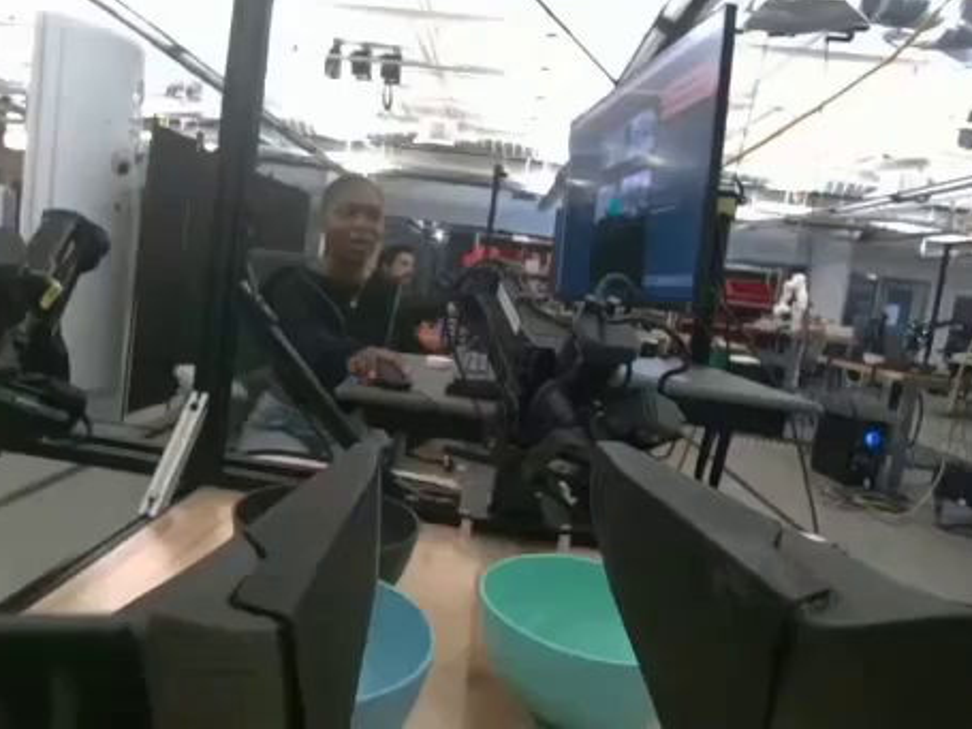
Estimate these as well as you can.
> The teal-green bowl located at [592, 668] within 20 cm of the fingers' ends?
no
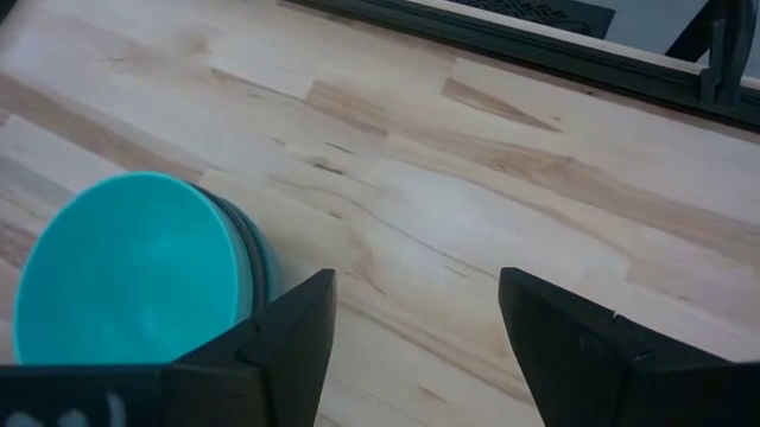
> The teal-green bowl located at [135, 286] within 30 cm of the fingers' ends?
yes
